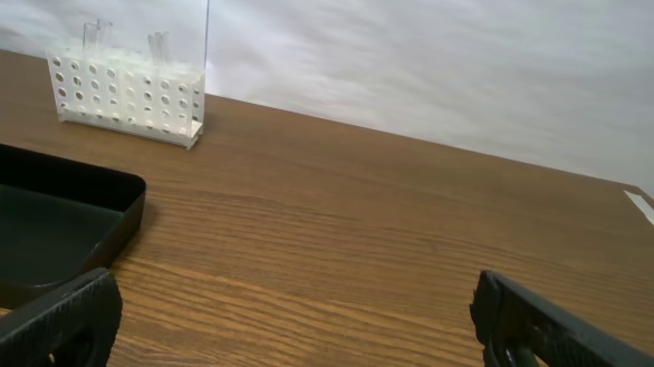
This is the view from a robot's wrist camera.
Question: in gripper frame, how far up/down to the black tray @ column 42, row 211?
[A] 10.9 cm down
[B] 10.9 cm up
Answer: A

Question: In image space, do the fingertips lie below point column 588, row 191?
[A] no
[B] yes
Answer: B

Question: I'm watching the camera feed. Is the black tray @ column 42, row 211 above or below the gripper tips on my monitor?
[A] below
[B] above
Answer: B

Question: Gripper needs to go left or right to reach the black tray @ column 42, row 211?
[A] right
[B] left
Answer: B

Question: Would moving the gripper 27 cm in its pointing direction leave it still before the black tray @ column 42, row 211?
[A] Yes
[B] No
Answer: B

